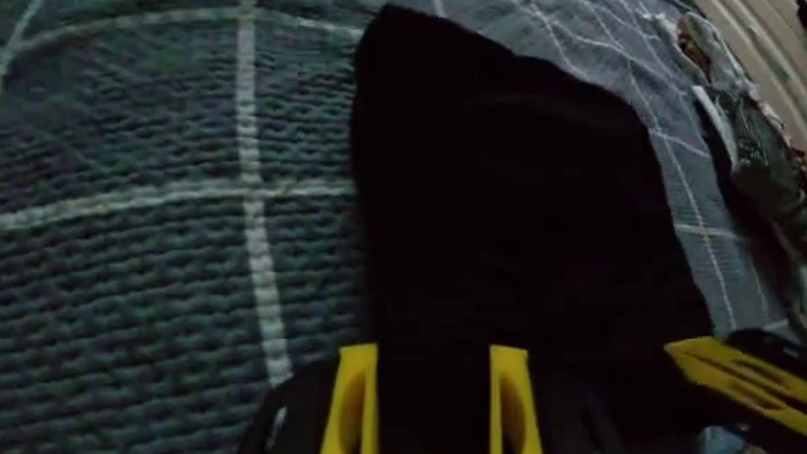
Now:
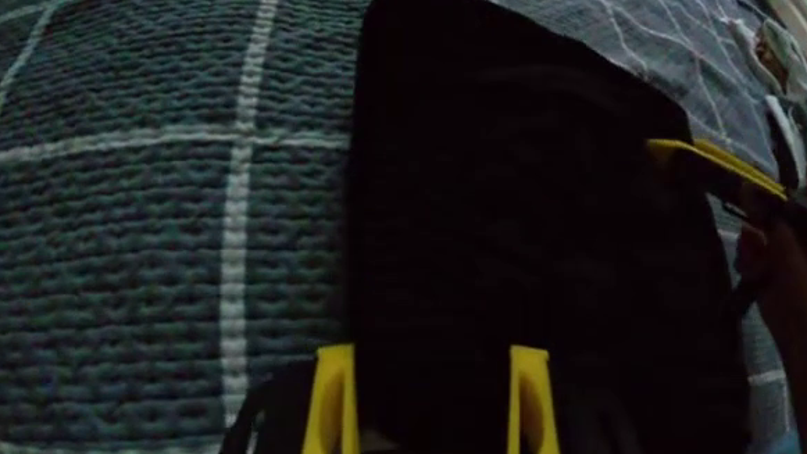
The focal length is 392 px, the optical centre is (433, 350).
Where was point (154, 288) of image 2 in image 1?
[195, 355]
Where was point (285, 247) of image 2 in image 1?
[315, 298]
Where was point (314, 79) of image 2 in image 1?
[306, 125]
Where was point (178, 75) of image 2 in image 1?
[169, 127]
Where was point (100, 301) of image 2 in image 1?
[137, 376]
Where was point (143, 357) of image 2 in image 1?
[198, 426]
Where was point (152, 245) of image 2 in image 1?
[183, 311]
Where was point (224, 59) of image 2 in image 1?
[214, 108]
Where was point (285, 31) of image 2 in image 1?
[268, 75]
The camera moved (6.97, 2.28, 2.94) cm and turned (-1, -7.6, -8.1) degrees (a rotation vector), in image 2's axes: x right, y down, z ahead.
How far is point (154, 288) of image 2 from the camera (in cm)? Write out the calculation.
Same point in image 1: (195, 355)
Lens distortion: too large to triangulate
Depth ≈ 24.4 cm
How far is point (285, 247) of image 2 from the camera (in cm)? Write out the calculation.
Same point in image 1: (315, 298)
Lens distortion: too large to triangulate
Depth ≈ 29.1 cm
